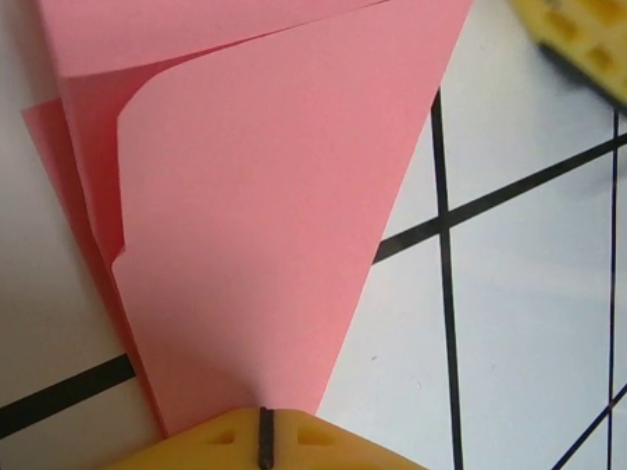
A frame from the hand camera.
Input: Is the pointing axis of your fingers within 0.6 inches of the paper at (x=260, y=220)? Reply YES or NO.
Output: NO
Input: What's the forward offset of the paper at (x=260, y=220) from the fingertips along the tool axis?
Output: Something like 0.4 inches.
